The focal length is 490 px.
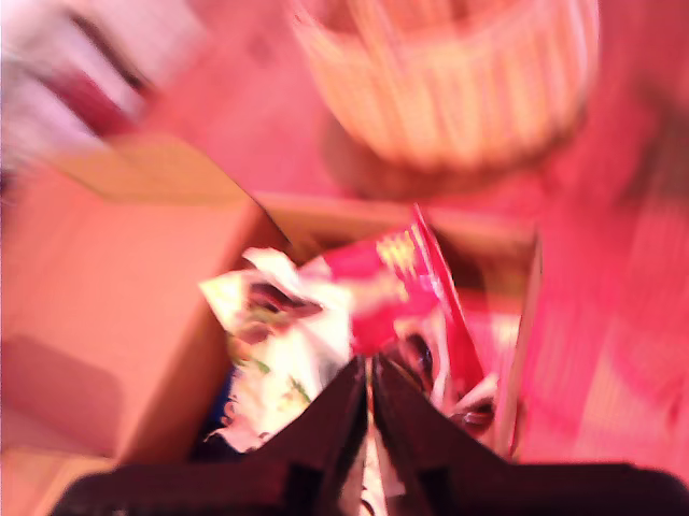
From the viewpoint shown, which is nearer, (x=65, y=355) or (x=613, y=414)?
(x=613, y=414)

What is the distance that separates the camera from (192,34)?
1.987 ft

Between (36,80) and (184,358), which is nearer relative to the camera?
(184,358)

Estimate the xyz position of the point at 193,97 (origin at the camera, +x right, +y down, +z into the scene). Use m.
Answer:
(-0.175, -0.184, 0.539)

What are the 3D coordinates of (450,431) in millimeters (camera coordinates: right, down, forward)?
(18, 31, 89)

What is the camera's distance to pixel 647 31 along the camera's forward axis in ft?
1.25

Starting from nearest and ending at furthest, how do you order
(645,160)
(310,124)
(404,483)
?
(404,483), (645,160), (310,124)

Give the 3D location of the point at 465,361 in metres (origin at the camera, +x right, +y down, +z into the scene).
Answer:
(0.063, 0.055, 0.272)

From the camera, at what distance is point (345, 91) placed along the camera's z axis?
0.35 meters

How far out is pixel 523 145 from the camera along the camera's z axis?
357 millimetres

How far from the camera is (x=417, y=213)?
0.931 feet

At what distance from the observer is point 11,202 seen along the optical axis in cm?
42.8

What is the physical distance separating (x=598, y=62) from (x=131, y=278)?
39.2cm

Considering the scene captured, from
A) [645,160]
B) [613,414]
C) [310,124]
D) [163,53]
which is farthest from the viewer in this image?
[163,53]

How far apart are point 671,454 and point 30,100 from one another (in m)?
0.58

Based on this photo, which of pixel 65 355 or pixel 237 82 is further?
pixel 237 82

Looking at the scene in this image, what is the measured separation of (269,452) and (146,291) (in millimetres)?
288

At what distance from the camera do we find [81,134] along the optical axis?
53.7cm

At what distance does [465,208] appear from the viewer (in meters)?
0.36

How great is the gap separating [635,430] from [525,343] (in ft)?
0.23

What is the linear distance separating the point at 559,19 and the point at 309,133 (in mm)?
231

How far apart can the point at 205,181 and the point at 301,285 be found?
0.424ft

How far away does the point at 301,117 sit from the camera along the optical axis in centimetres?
46.4
